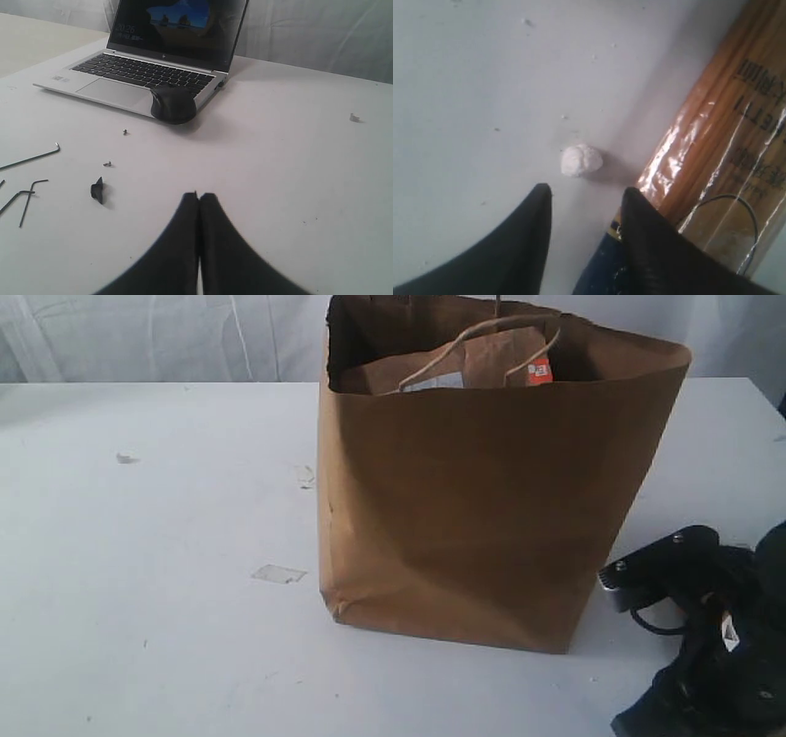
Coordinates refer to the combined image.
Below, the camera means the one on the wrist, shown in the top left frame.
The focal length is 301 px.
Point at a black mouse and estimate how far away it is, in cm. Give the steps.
Pixel: (173, 104)
Edges: (151, 105), (195, 105)
Size in the image = 195 − 151 = 44 px
Actual size ≈ 6.7 cm
Distance from the camera = focal length × actual size ÷ size in the image = 301 × 6.7 ÷ 44 = 45.8 cm
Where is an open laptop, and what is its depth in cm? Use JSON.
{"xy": [153, 68], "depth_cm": 61.8}
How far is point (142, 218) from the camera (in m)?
0.316
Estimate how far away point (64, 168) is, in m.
0.378
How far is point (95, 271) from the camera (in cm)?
26.6
